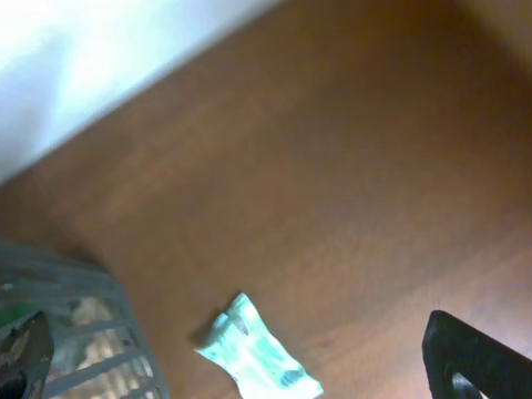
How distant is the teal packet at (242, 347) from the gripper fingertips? Approximately 320 mm.
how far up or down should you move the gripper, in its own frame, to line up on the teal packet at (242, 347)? Down: 237 mm.
